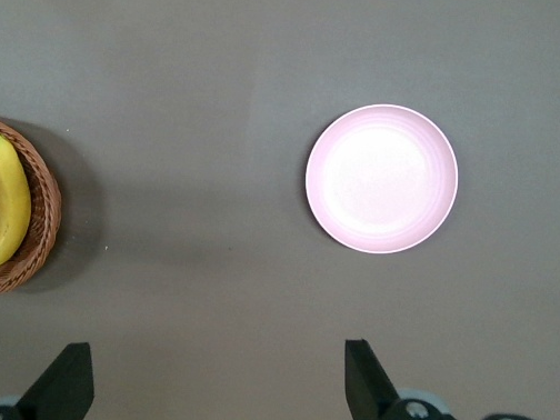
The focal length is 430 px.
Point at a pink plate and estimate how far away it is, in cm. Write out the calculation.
Location: (380, 180)
Opposite edges: (305, 179), (458, 179)
Size in the image = 458 - 305 = 153 px
Real size ~ 20.0 cm
Distance from the camera = focal length * real size / size in the image = 430 * 20.0 / 153 = 56.2 cm
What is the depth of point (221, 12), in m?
0.585
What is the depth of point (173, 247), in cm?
62.2
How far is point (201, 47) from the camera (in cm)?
59.2
